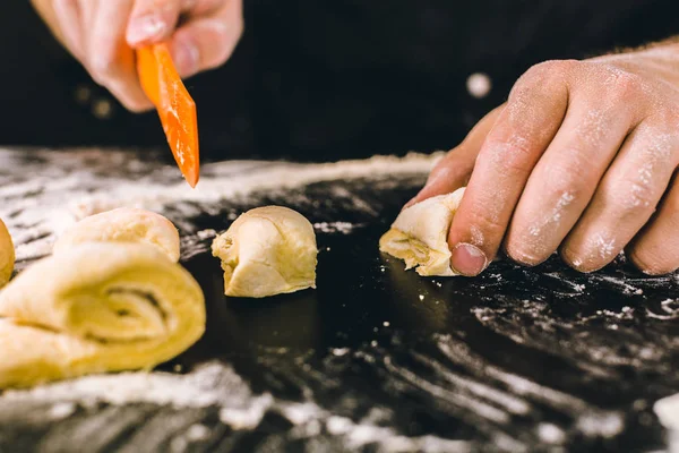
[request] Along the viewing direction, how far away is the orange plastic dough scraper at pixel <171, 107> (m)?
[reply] 0.417
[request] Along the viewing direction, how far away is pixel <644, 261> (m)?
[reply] 0.395
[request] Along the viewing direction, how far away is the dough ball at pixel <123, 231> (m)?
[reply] 0.383
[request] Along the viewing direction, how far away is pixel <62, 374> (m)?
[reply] 0.323
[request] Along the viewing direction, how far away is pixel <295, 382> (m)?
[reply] 0.325
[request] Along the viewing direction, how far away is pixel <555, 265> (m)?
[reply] 0.410
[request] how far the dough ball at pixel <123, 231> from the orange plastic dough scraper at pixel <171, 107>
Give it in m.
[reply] 0.066
